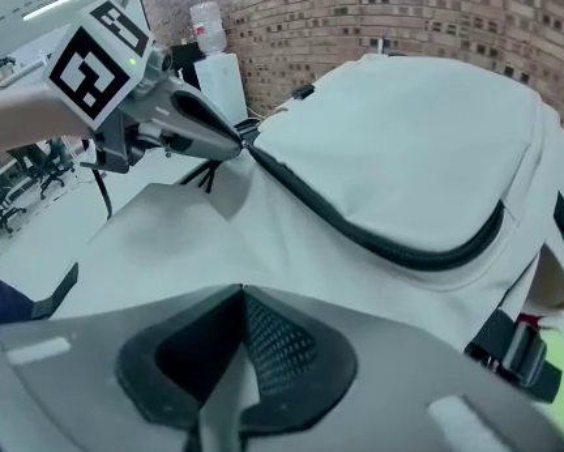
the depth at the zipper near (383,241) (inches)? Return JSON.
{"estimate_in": 5.1}

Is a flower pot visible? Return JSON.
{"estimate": false}

